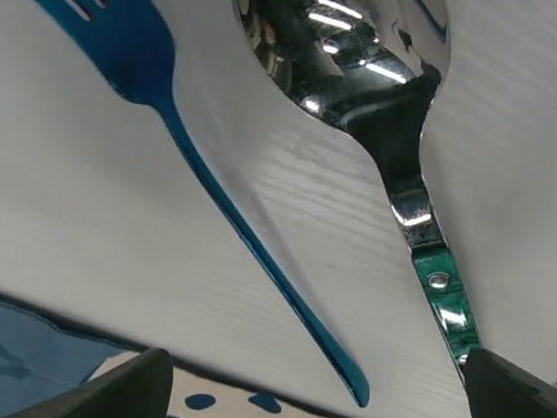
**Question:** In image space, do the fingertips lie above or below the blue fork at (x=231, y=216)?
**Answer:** below

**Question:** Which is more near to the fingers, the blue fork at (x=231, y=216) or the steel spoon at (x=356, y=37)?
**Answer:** blue fork

